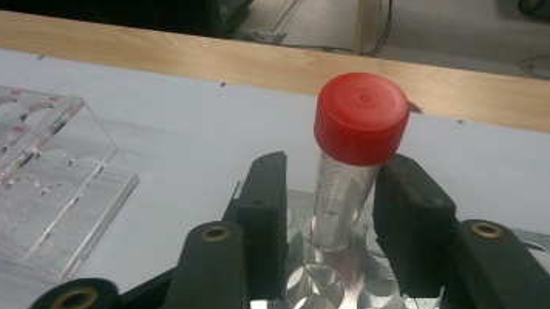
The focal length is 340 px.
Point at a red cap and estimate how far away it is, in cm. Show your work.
Position in the image: (363, 108)
Opposite edges: (345, 162), (374, 74)
Size in the image = sqrt((374 - 345)**2 + (162 - 74)**2) = 93 px
Actual size ~ 1.9 cm
Distance from the camera = focal length * actual size / size in the image = 340 * 1.9 / 93 = 6.9 cm
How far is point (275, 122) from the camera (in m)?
0.27
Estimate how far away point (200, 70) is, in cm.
35.0
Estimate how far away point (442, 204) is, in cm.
7.5
